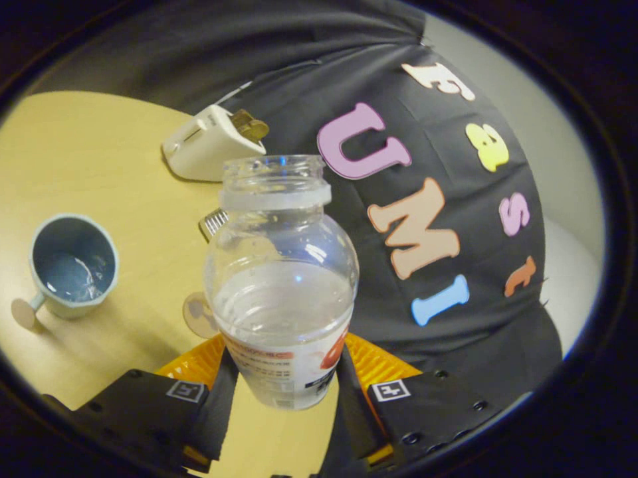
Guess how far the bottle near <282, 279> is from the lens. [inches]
2.9 inches

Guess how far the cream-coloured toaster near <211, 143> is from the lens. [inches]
12.9 inches

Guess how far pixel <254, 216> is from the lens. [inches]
2.9 inches

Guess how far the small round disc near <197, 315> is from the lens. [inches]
10.0 inches

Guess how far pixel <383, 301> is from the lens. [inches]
32.1 inches

